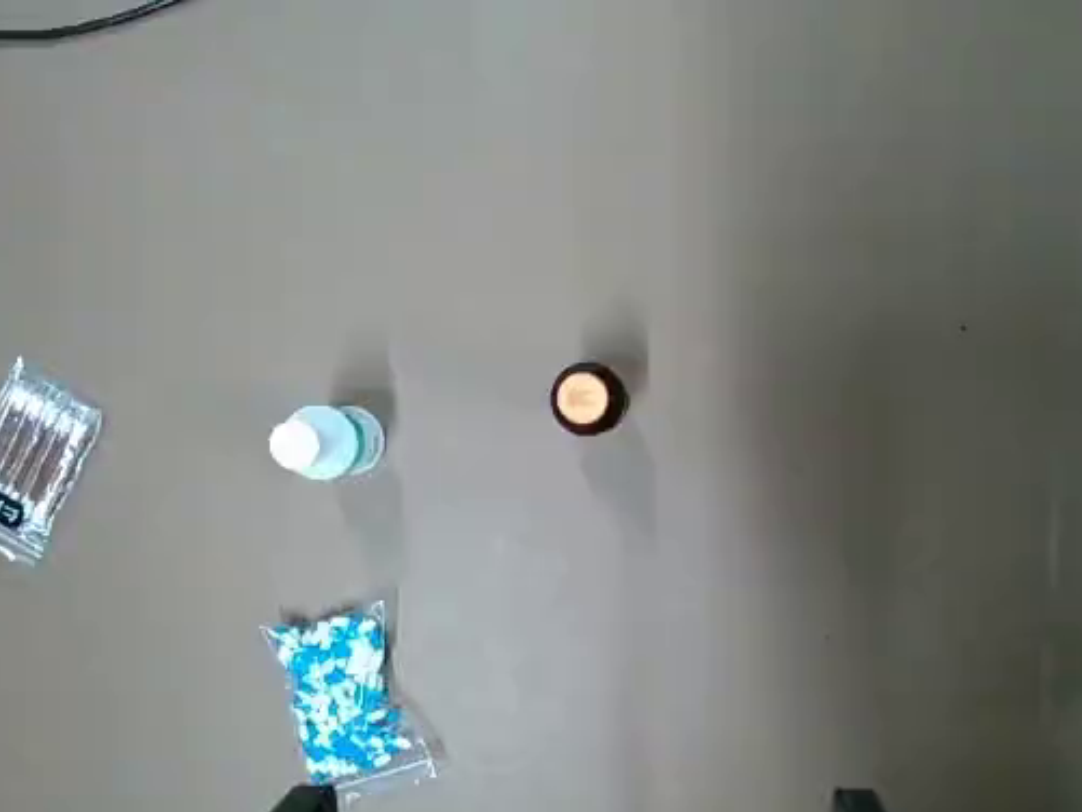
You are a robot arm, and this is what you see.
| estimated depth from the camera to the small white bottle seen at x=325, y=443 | 49.8 cm |
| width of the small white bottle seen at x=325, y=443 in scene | 4.5 cm |
